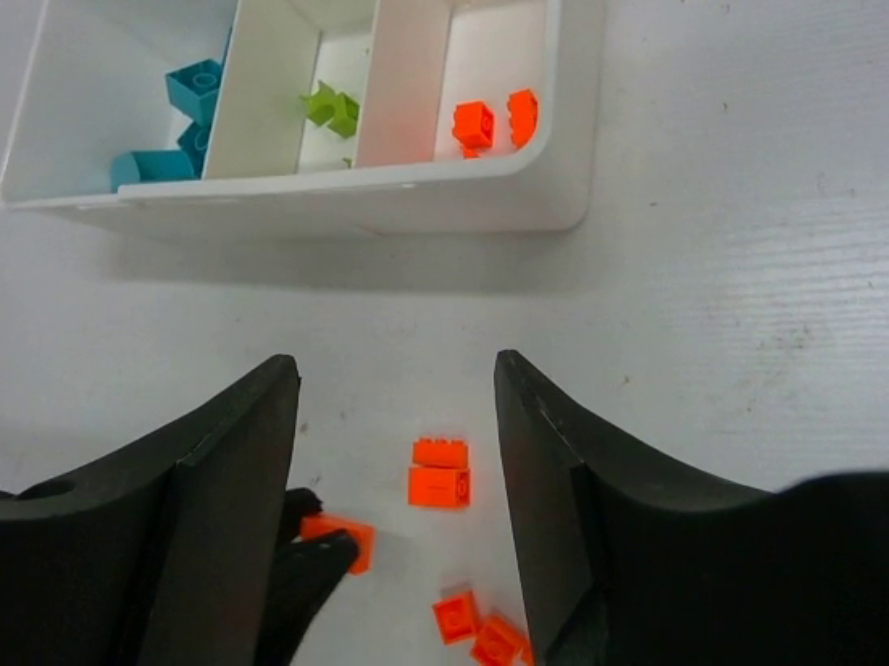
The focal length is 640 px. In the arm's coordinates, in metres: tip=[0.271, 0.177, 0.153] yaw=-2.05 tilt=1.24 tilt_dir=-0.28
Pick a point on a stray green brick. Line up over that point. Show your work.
Stray green brick: pixel (344, 121)
Where the gripper would land: (570, 416)
Error right in the image ≈ -0.097 m
Error up in the image ≈ 0.152 m
Image right, in the arm's axes = (cos(yaw), sin(yaw)) = (cos(-2.05), sin(-2.05)) = (-0.461, -0.887)
Image up, in the arm's axes = (-sin(yaw), cos(yaw)) = (0.887, -0.461)
Move = error right × image right + error up × image up = -0.097 × (-0.461, -0.887) + 0.152 × (0.887, -0.461) = (0.180, 0.016) m
Target = tip + move = (0.271, 0.177) + (0.180, 0.016) = (0.451, 0.193) m
Distance to move = √(0.180² + 0.016²) = 0.181 m
Lined up already (within 0.02 m)? 0.181 ≥ 0.02, so no
